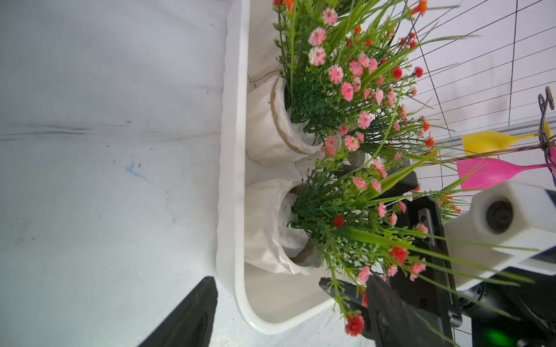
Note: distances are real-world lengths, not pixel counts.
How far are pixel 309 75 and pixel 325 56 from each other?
0.69 inches

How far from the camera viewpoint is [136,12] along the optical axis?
0.173 metres

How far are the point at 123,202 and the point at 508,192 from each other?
0.268m

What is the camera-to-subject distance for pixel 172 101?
0.187 m

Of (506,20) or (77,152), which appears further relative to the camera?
(506,20)

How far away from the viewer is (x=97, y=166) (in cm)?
14.5

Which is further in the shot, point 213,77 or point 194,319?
point 213,77

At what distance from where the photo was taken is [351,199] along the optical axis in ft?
0.497

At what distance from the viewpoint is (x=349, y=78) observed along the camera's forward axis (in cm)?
16.0

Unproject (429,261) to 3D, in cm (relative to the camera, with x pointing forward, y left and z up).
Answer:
(15.1, -11.0, -6.3)

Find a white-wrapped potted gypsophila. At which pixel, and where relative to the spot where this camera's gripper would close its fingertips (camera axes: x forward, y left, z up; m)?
(264, 228), offset (0.068, 0.020, 0.008)

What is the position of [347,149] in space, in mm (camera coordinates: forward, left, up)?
(161, -49, 19)

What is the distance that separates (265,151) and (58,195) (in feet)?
0.507

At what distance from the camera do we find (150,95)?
174 mm

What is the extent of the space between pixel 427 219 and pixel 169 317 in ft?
0.620

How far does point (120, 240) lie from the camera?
15.0 centimetres

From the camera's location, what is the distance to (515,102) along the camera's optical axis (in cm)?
57.4

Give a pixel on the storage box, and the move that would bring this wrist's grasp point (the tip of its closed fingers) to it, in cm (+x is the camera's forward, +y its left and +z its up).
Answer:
[232,149], offset (6.0, 4.4, 6.9)

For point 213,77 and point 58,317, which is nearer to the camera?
point 58,317
